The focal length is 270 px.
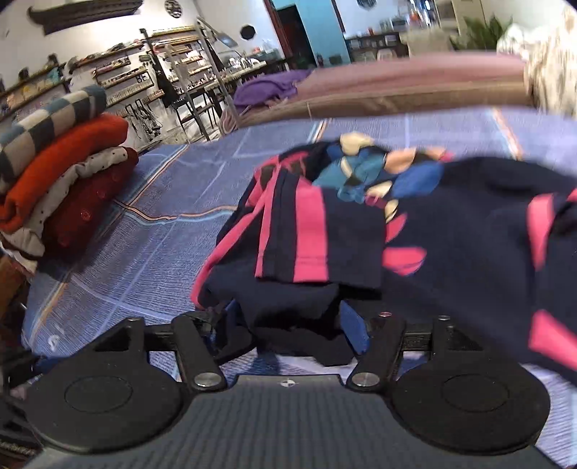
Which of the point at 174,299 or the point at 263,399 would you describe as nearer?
the point at 263,399

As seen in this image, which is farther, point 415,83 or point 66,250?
point 415,83

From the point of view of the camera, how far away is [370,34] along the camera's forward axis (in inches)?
129.78

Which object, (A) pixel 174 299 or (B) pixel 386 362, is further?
(A) pixel 174 299

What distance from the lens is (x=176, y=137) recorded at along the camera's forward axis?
316.7 cm

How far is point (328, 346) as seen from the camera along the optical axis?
0.482 feet

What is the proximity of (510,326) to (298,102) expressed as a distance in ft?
2.820

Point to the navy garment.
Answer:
(451, 224)

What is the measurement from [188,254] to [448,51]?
2.239 m

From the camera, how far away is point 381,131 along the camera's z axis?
1.262 ft

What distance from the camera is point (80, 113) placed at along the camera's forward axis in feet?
1.029

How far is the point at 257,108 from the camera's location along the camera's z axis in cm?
89.3

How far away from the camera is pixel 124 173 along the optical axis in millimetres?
428

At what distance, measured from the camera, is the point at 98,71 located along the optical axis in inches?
83.67

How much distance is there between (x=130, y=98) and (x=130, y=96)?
0.037 metres

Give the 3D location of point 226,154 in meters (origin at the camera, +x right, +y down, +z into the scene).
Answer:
(-0.128, -0.168, 0.503)

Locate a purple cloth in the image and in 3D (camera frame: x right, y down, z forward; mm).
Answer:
[266, 87], at (-93, -570, 885)

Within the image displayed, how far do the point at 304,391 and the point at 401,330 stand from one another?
0.044 m

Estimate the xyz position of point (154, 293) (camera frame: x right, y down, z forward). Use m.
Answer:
(-0.157, 0.062, 0.276)
